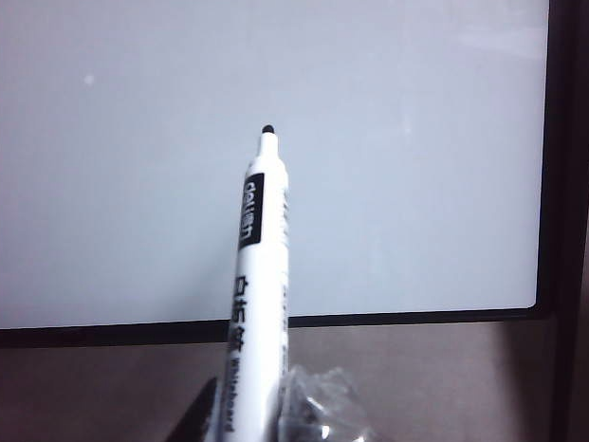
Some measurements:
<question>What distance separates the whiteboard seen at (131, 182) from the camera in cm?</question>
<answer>48.4</answer>
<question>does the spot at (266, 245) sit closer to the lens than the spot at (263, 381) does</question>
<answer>No</answer>
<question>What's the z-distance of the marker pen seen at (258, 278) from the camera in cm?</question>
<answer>10.9</answer>
